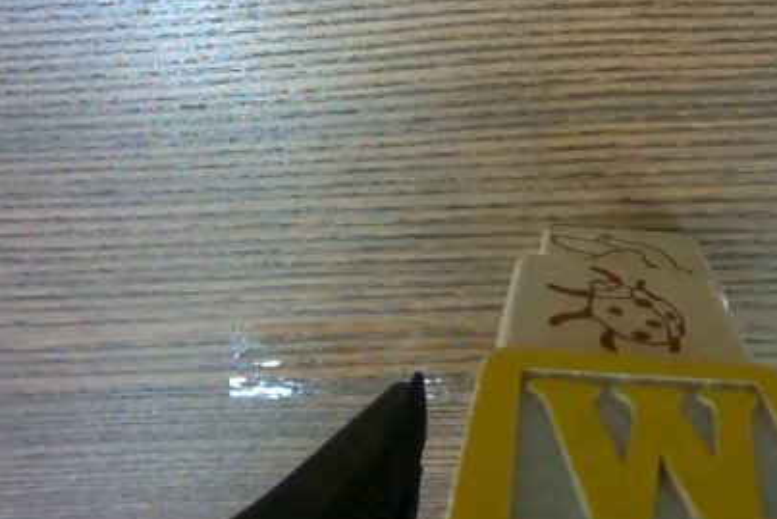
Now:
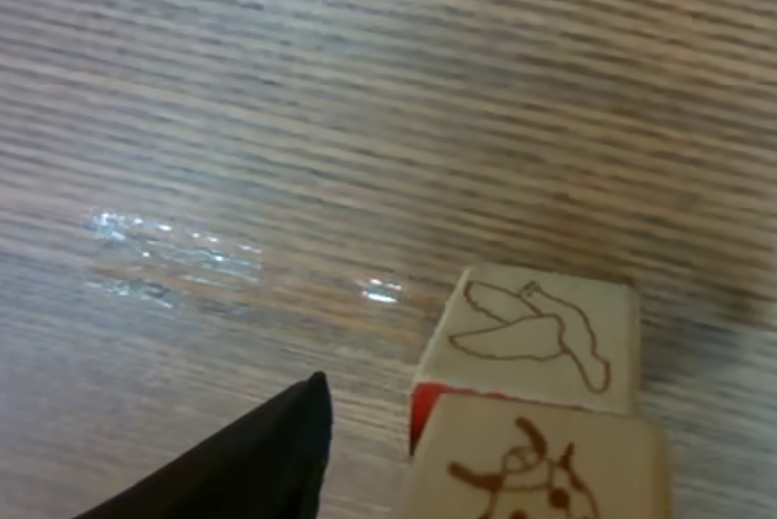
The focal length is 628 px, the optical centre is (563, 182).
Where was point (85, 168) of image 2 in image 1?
[223, 286]
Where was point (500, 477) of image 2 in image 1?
moved
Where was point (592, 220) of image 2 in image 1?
[656, 214]
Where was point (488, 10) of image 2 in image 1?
[537, 66]
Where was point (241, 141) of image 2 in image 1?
[355, 226]
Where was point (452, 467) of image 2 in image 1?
moved
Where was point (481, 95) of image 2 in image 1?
[544, 134]
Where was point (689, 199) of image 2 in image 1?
[727, 174]
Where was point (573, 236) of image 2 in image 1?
[643, 231]
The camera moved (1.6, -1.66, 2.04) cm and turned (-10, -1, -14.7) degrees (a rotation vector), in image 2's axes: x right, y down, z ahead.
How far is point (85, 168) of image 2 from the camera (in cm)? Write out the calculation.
Same point in image 1: (223, 286)
Lens distortion: small
With the camera's turn undone = (223, 286) rotated by (10, 1, 14.7) degrees = (236, 89)
Shift in x = 236 - 85 = 151 px
Pixels from centre = 236 - 563 = -327 px
Depth = (focal length × move right - pixels from centre × move ahead) / shift = (628 × 1.6 - (-327) × 2.04) / 151 = (1004.8 - (-667.08)) / 151 = 1671.88 / 151 = 11.1 cm
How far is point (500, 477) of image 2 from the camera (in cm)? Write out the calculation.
Same point in image 1: it moved, so can't triangulate
Estimated depth ≈ 6.7 cm
